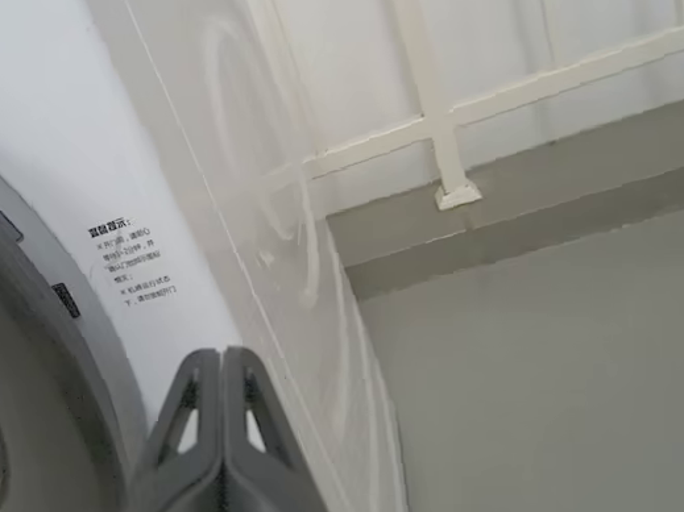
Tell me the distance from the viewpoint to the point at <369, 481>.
The z-distance from the camera to the point at <369, 481> is 0.54 meters.
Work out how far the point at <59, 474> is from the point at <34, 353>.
The 3D distance between the point at <59, 474> and the point at <34, 353> comes to 0.08 meters.
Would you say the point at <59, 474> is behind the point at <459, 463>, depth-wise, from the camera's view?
no
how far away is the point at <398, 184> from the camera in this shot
In this image, the depth of the point at <398, 184> is roughly 1.19 meters.
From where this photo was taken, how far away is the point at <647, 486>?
The range from the camera to the point at <647, 486> is 0.68 meters.
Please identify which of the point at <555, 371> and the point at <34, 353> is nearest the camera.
Out of the point at <555, 371> and the point at <34, 353>, closest to the camera is the point at <34, 353>.
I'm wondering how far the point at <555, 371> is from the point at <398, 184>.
The segment joining the point at <398, 184> and the point at <555, 371> has a length of 0.46 meters.
